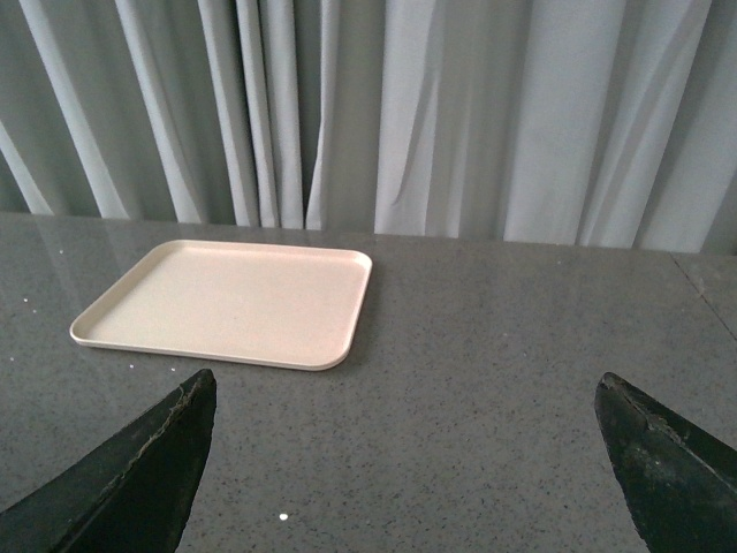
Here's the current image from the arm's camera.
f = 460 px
**What depth would a depth sensor at the camera report for the spot at (440,332)?**
Around 50.2 cm.

**The spot at (393,217) and the spot at (129,349): which is further from the camera?**
The spot at (393,217), I'd say.

**Okay, how far behind the spot at (651,439) does the spot at (257,336) sit?**
Something like 41.1 cm.

**What's the range from the camera to the spot at (504,104)?**
It's 58.6 cm away.

**Range to the spot at (30,113)?**
It's about 70.3 cm away.

**Not the pixel distance, the real one: how far is the spot at (129,349) from the spot at (440,332)?**
It's about 33.0 cm.

**How far is the spot at (651,439) located from the spot at (393,217)?**
About 61.2 cm.

